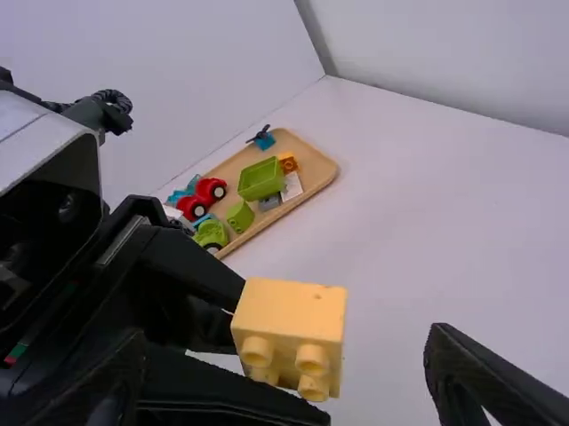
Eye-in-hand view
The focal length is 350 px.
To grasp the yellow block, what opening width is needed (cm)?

3.2 cm

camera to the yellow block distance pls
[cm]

10.3 cm

